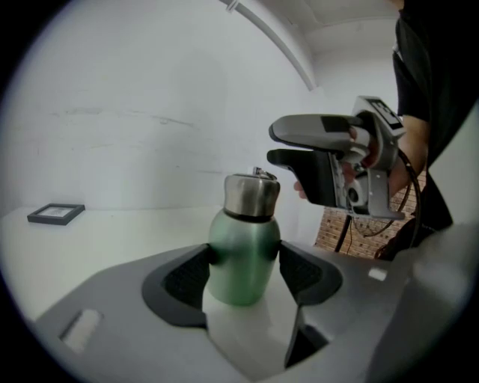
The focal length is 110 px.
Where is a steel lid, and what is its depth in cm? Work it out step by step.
Position in the image: (251, 195)
Endpoints: (251, 217), (252, 174)
Size in the image = sqrt((252 - 251)^2 + (217 - 174)^2) = 43 px
Actual size ≈ 3.7 cm
Depth = focal length * actual size / size in the image = 110 * 3.7 / 43 = 9.5 cm
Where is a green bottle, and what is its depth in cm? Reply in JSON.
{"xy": [242, 265], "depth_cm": 9.7}
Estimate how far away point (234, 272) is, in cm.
9.9
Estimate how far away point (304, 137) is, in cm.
9.1
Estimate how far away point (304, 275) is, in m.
0.071
